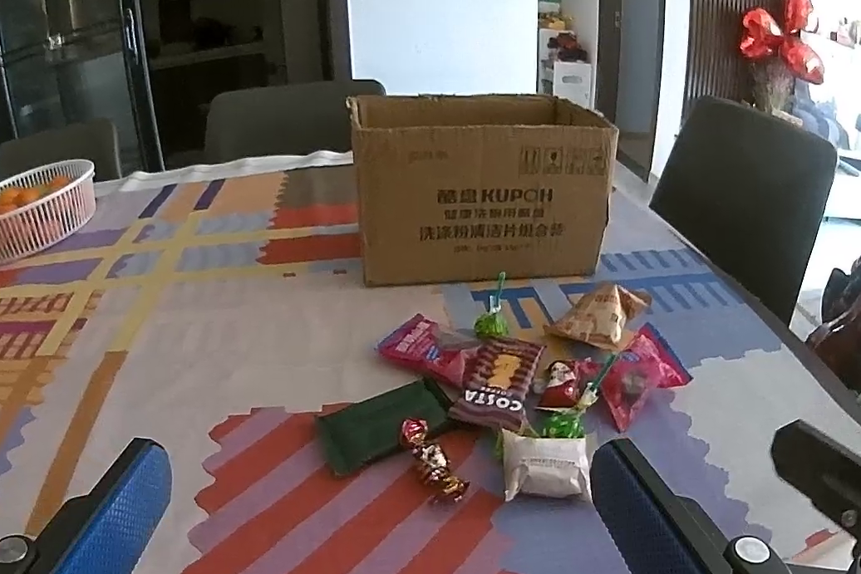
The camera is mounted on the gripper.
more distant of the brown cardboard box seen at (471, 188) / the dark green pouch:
brown cardboard box
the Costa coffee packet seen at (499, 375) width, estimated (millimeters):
44
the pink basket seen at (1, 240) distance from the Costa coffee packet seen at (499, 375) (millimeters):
662
